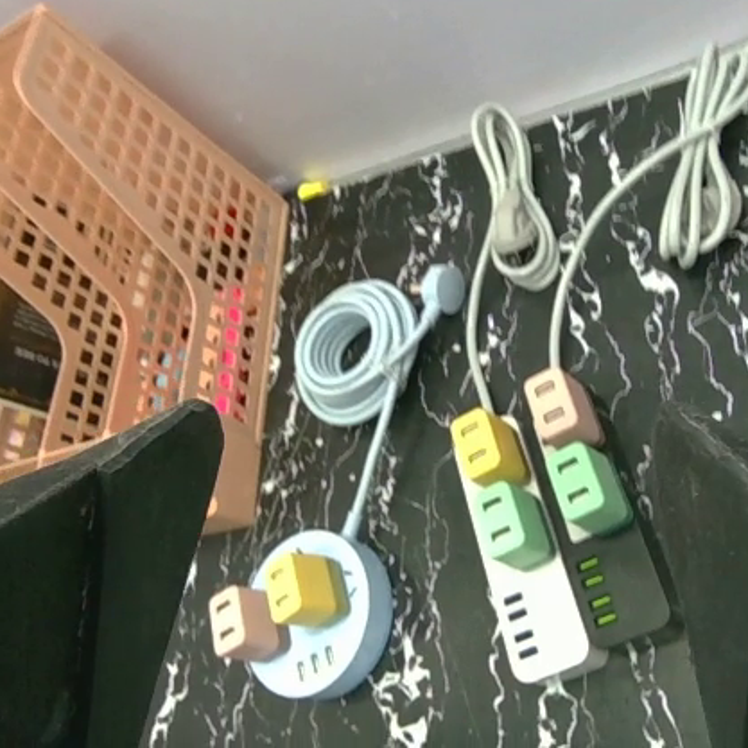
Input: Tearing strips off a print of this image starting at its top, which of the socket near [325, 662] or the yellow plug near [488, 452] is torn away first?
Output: the yellow plug
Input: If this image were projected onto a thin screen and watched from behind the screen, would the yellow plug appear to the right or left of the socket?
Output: left
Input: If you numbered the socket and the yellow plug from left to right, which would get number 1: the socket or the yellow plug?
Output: the socket
